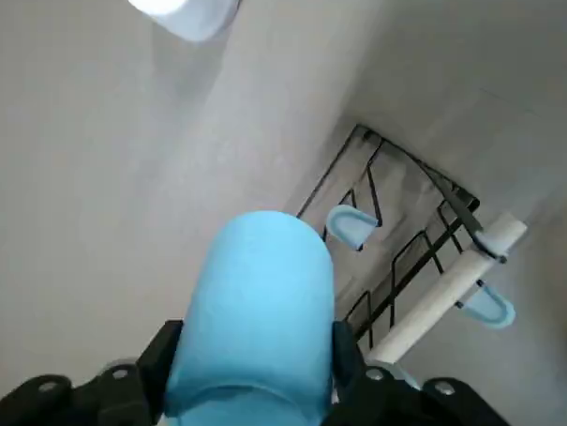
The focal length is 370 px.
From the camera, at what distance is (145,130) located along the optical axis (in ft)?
1.16

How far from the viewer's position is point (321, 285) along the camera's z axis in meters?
0.14

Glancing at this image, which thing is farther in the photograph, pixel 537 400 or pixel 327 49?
pixel 537 400

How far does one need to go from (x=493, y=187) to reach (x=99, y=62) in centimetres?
38.4

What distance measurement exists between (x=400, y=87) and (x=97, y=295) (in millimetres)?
400

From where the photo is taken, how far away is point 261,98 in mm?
333

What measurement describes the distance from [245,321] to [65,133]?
344 mm

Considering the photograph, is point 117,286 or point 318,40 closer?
point 318,40

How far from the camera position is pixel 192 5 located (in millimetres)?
249

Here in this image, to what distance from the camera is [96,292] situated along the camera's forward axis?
42.8 cm

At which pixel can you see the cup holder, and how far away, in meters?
(445, 292), 0.184 meters

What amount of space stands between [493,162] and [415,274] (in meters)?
0.13

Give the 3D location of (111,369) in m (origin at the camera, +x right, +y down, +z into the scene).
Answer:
(-0.050, 0.045, 0.104)

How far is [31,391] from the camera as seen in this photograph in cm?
9.4

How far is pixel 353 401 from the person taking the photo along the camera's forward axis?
8.8cm

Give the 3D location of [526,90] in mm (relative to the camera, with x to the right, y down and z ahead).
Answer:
(204, -103, 307)

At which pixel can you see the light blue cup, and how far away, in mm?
(259, 288), 127 mm

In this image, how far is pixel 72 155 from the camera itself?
37.1cm

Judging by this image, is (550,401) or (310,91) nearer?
(310,91)
